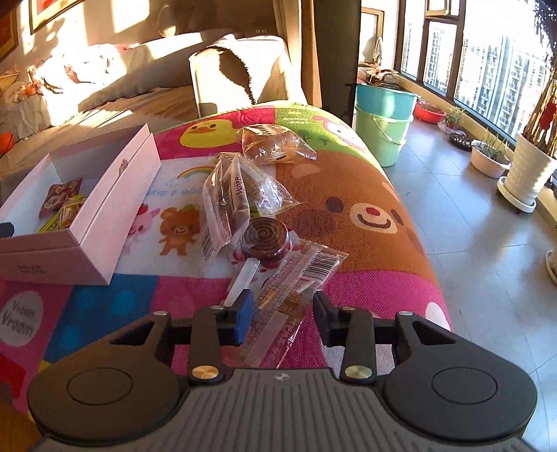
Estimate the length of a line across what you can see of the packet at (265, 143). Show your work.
Real span ≈ 7.2 cm
Endpoints: (241, 145), (304, 141)
Span in pixels = √((304 − 241)² + (145 − 141)²) = 63 px
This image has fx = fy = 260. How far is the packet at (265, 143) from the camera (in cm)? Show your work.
Distance from the camera = focal length × real span / span in pixels = 260 × 7.2 / 63 = 29.7 cm
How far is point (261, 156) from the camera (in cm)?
27.5
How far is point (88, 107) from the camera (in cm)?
103.2
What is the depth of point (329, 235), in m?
0.22
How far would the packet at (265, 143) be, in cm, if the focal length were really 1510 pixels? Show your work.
Distance from the camera = focal length × real span / span in pixels = 1510 × 7.2 / 63 = 172.6 cm
